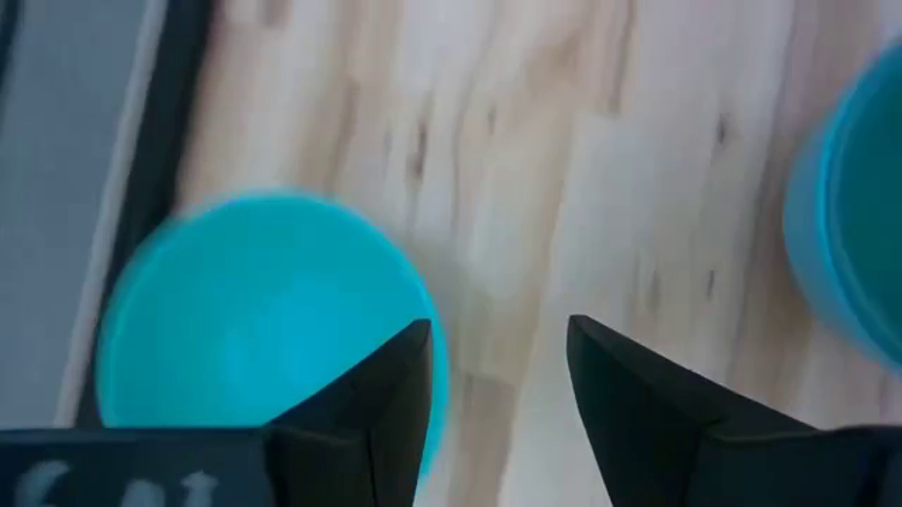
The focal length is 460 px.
the single teal bowl located at (261,317) observed depth: 231 mm
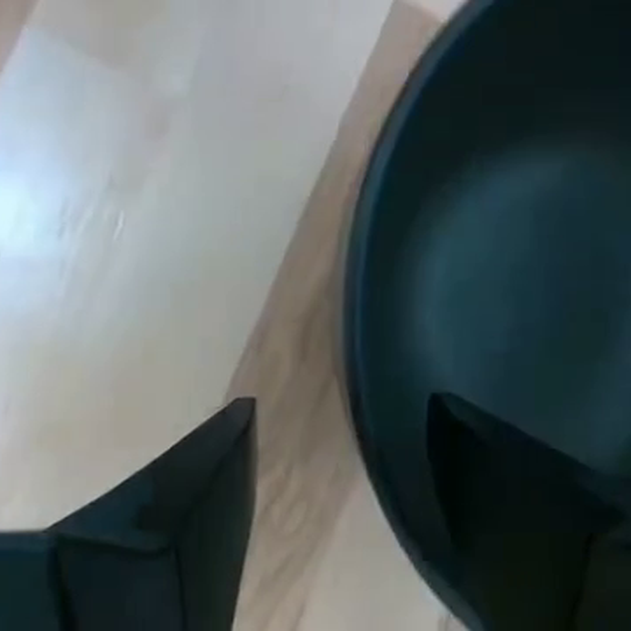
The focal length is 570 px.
the single matte black bowl located at (598,300) observed depth: 152 mm
